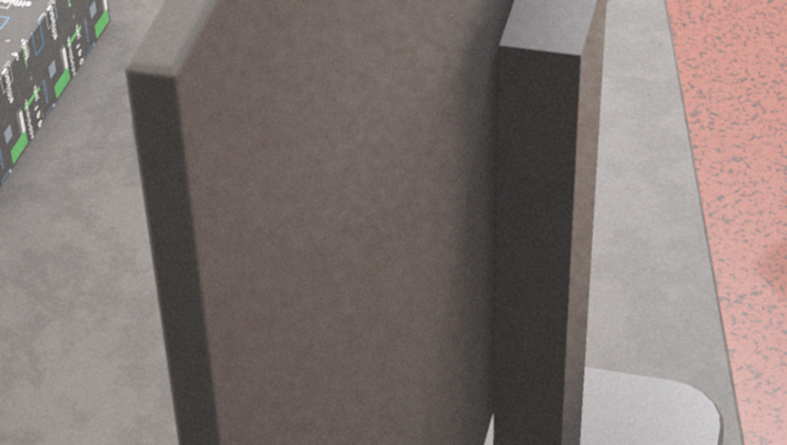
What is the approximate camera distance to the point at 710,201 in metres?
2.116

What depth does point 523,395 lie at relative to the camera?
67.9 cm

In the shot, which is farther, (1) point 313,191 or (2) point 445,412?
(2) point 445,412

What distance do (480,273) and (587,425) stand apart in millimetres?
227

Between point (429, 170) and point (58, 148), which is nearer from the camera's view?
point (429, 170)

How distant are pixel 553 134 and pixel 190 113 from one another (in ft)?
1.026

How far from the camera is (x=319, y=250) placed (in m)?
0.395

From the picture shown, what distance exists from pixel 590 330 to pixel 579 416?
14.2cm

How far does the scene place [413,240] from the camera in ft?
1.629

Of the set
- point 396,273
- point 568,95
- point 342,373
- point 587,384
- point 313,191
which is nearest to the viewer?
point 313,191

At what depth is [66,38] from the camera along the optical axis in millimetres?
1024

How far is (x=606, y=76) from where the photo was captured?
1.032 m

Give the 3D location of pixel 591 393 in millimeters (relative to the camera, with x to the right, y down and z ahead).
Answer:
(87, 75, 843)

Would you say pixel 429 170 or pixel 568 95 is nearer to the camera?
pixel 429 170

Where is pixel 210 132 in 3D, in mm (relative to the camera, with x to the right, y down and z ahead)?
(-29, -15, 309)

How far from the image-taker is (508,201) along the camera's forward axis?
62.2 centimetres

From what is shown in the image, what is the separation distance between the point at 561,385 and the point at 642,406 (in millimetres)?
174

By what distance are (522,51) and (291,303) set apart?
0.222m

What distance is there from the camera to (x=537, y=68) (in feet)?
1.916

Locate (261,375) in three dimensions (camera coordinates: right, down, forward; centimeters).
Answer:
(-2.5, 2.9, 36.3)

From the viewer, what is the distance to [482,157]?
23.20 inches

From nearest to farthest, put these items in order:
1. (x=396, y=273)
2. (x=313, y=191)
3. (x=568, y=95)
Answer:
1. (x=313, y=191)
2. (x=396, y=273)
3. (x=568, y=95)

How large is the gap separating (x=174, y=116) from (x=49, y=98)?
0.739 metres
